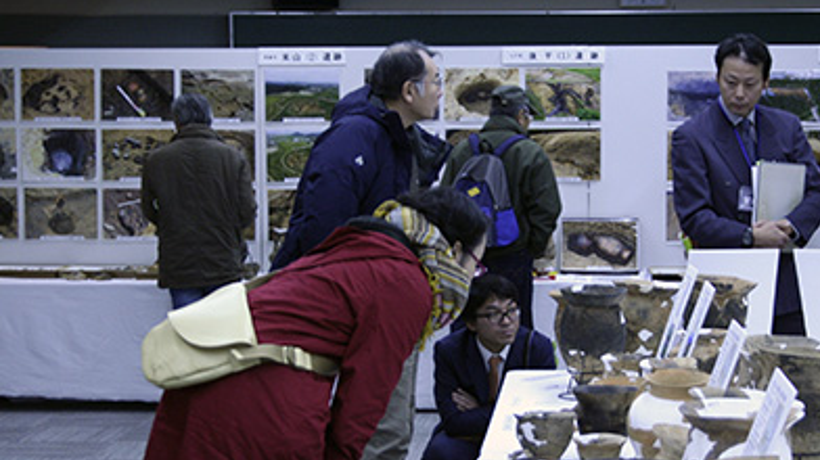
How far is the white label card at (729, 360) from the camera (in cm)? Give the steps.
Edge pixels: (738, 323), (716, 389)
True size ≈ 11.8 cm
Apparent size = √((738 - 716)² + (389 - 323)²) = 70 px
Focal length ≈ 1200 px
Distance = focal length · true size / apparent size = 1200 · 11.8 / 70 = 202.3 cm
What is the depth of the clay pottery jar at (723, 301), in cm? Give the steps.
Edge pixels: (690, 296), (747, 314)
True size ≈ 15.0 cm
Apparent size = √((747 - 690)² + (314 - 296)²) = 60 px
Distance = focal length · true size / apparent size = 1200 · 15.0 / 60 = 300.0 cm
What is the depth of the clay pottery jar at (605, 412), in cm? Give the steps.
Edge pixels: (573, 392), (638, 392)
True size ≈ 12.7 cm
Apparent size = 638 - 573 = 65 px
Distance = focal length · true size / apparent size = 1200 · 12.7 / 65 = 234.5 cm
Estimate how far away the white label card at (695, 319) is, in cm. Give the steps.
Edge pixels: (710, 282), (681, 357)
True size ≈ 17.7 cm
Apparent size = √((710 - 681)² + (357 - 282)²) = 80 px
Distance = focal length · true size / apparent size = 1200 · 17.7 / 80 = 265.5 cm
